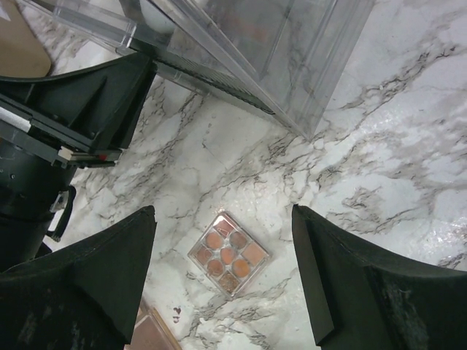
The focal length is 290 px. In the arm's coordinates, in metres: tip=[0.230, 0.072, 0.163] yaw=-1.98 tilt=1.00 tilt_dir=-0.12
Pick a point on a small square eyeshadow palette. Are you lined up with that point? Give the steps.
Small square eyeshadow palette: at (230, 257)
Spot straight below the gripper: (292, 205)
Gap right in the image ≈ -0.068 m
Gap up in the image ≈ -0.055 m
Image right, in the arm's axes = (cos(yaw), sin(yaw)) = (cos(-1.98), sin(-1.98)) = (-0.398, -0.917)
Image up, in the arm's axes = (-sin(yaw), cos(yaw)) = (0.917, -0.398)
Move = gap right × image right + gap up × image up = -0.068 × (-0.398, -0.917) + (-0.055) × (0.917, -0.398) = (-0.023, 0.084) m
Target = tip + move = (0.230, 0.072) + (-0.023, 0.084) = (0.207, 0.156) m
Distance to move = √((-0.023)² + 0.084²) = 0.087 m
Lined up (within 0.02 m)? 0.087 ≥ 0.02, so no
